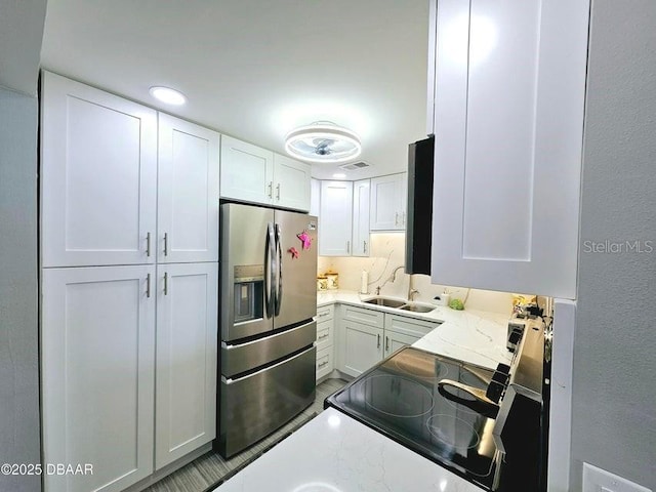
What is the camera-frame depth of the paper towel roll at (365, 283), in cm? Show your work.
Edges: (365, 270), (363, 294)
True size across the line of sight ~ 31.3 cm
Apparent size = sqrt((365 - 363)**2 + (294 - 270)**2) = 24 px
Focal length ~ 260 px
Distance from the camera = focal length * true size / apparent size = 260 * 31.3 / 24 = 339.1 cm
